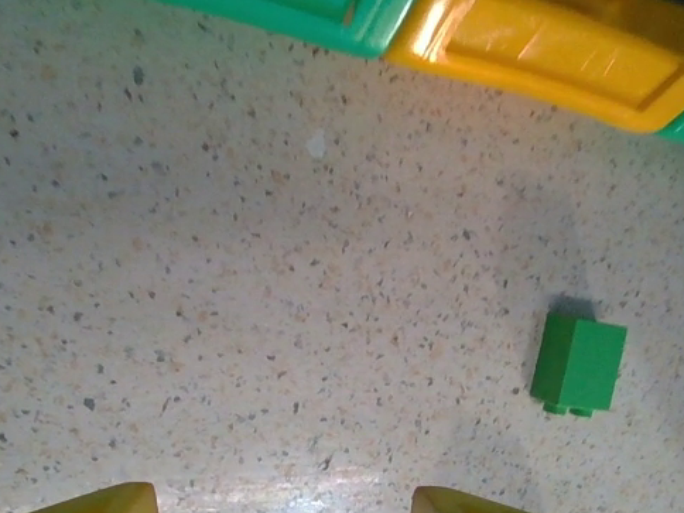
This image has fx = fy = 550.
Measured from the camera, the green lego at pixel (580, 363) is 231mm away.
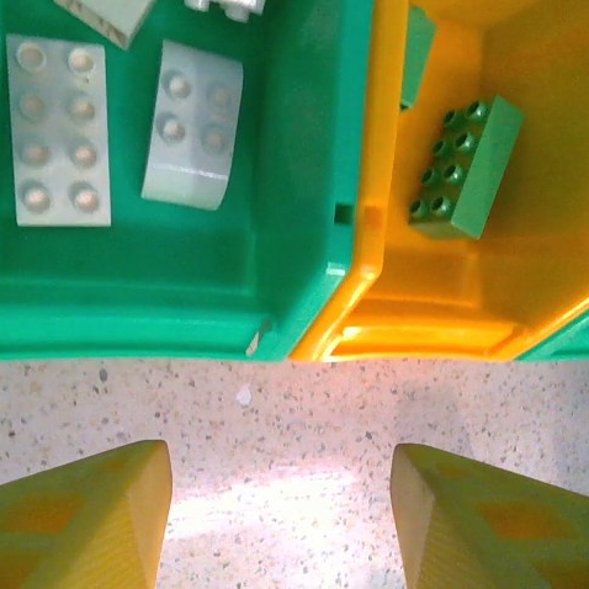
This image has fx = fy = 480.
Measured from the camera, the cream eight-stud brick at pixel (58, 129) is 166mm away.
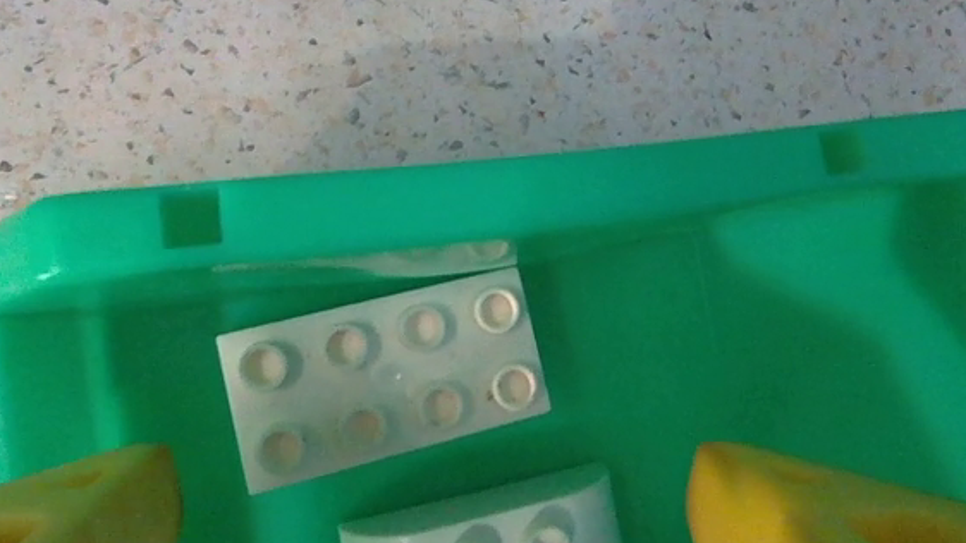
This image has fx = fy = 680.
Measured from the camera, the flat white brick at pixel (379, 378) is 135mm away.
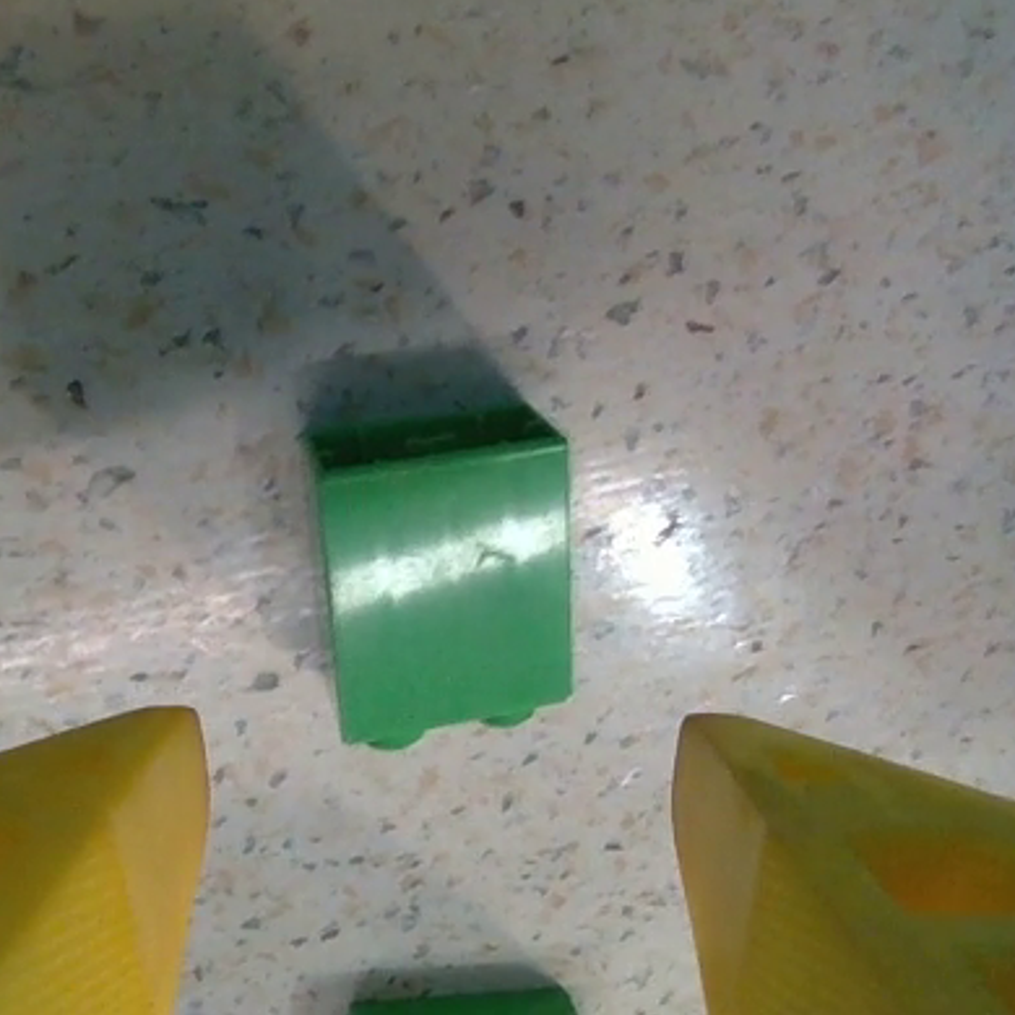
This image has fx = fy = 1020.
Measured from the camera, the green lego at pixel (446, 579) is 126mm away.
